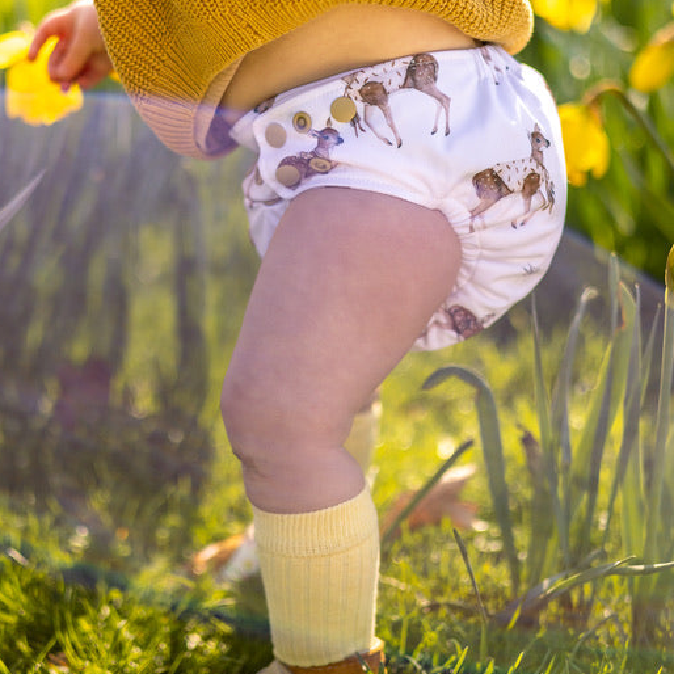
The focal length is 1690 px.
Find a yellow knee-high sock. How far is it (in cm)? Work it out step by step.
Position in the image: (320, 580)
Endpoints: (316, 665), (324, 508)
Size in pixels = sqrt((324 - 316)^2 + (665 - 508)^2) = 157 px
Physical size ≈ 8.7 cm
Distance = focal length * physical size / size in pixels = 1690 * 8.7 / 157 = 93.6 cm
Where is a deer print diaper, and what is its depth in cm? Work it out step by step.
Position in the image: (428, 163)
Endpoints: (255, 108), (565, 211)
Size in pixels = sqrt((565 - 255)^2 + (211 - 108)^2) = 327 px
Physical size ≈ 18.2 cm
Distance = focal length * physical size / size in pixels = 1690 * 18.2 / 327 = 94.1 cm
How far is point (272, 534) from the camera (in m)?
0.935
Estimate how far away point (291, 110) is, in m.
0.939
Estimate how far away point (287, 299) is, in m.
0.908
